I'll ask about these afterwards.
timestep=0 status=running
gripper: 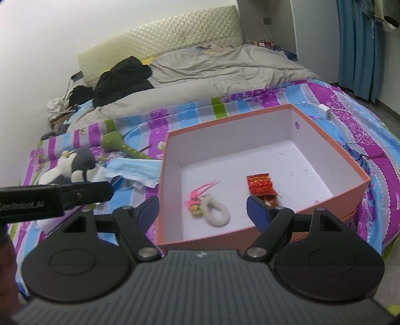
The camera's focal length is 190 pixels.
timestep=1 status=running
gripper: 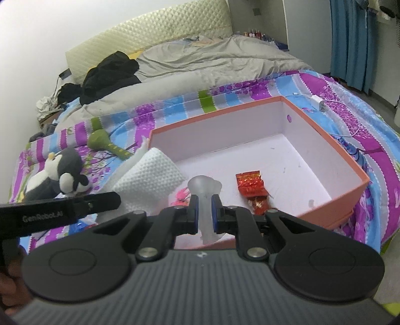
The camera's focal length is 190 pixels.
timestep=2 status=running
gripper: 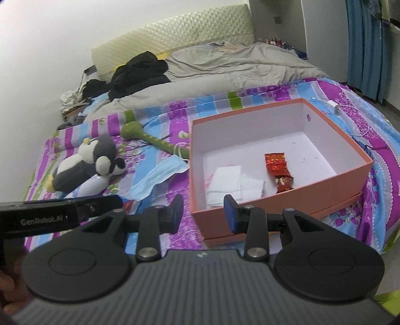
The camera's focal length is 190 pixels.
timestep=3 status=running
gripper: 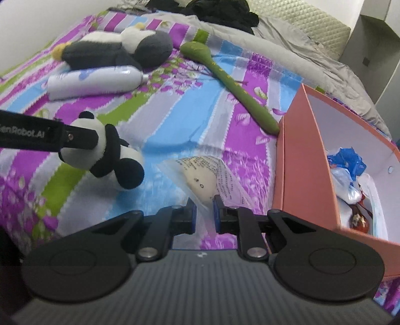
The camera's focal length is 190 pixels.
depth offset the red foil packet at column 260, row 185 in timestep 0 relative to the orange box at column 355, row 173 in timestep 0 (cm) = 15
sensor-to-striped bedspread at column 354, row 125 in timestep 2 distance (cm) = 46
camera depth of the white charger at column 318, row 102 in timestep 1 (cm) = 51
